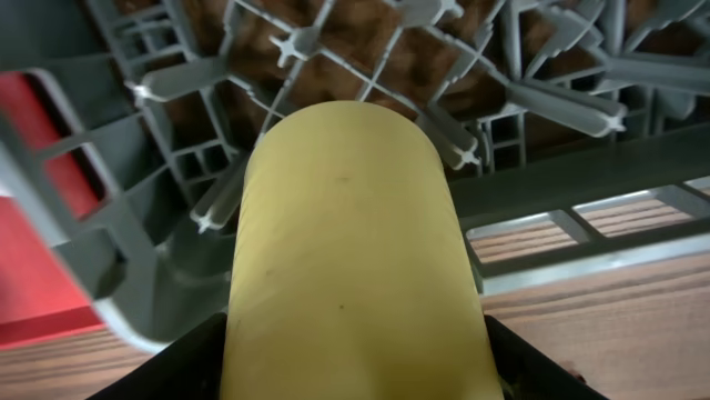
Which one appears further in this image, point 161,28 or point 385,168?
point 161,28

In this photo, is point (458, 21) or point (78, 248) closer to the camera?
point (78, 248)

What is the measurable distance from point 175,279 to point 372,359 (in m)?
0.17

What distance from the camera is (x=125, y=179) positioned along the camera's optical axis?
0.18 meters

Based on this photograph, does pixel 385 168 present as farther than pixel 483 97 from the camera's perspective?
No

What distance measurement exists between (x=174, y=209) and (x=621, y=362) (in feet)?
1.25

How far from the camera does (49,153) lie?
13.9 centimetres

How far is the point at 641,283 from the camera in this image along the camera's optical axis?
273mm

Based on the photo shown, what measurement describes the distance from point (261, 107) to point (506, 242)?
0.18 meters

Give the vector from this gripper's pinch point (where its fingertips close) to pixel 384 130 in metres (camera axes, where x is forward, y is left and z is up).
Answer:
(0.008, -0.010, 0.054)

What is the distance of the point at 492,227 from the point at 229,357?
142 millimetres

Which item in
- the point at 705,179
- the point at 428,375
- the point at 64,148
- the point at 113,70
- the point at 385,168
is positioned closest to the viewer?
the point at 428,375

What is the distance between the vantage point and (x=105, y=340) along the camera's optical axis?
29.4 cm

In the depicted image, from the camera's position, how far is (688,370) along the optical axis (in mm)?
314

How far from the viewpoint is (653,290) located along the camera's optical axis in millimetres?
276

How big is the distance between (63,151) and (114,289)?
0.06 m

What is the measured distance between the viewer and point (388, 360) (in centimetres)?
6.3

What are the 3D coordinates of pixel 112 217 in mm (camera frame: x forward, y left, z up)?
(164, 110, -8)

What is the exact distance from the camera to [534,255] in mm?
156

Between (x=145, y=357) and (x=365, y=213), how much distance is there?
31.3 cm

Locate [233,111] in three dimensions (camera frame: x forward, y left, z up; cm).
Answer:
(20.8, 6.8, 5.1)

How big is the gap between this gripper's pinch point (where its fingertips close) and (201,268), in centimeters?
14.3

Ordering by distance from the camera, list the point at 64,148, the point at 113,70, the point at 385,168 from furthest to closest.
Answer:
the point at 113,70 > the point at 64,148 > the point at 385,168

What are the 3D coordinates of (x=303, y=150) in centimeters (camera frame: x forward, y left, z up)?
(9.4, 1.2, 1.3)

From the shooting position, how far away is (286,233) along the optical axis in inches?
3.14

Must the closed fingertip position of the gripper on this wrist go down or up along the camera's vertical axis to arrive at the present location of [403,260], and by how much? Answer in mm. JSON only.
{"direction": "up", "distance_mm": 22}

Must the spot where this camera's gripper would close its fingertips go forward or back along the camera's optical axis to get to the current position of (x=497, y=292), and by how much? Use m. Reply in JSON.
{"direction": "forward", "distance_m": 0.056}
